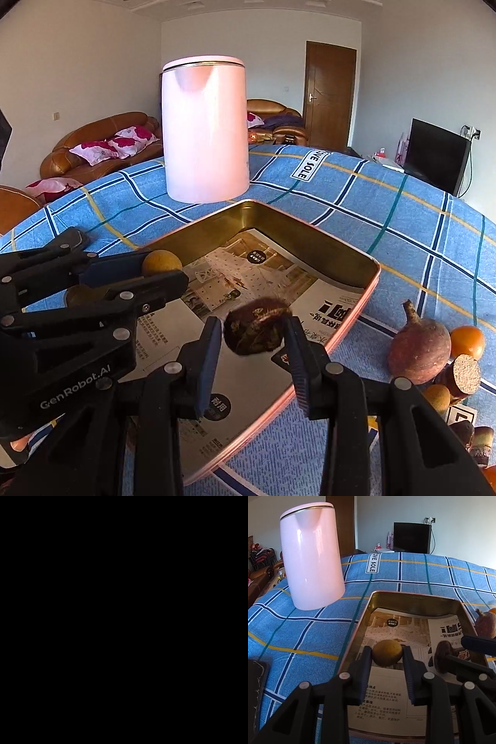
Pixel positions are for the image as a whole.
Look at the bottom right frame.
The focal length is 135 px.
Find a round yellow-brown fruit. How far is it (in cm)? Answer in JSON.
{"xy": [387, 653], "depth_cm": 10.7}
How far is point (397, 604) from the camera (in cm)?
23.2
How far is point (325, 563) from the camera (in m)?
0.228
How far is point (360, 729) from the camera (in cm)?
9.5
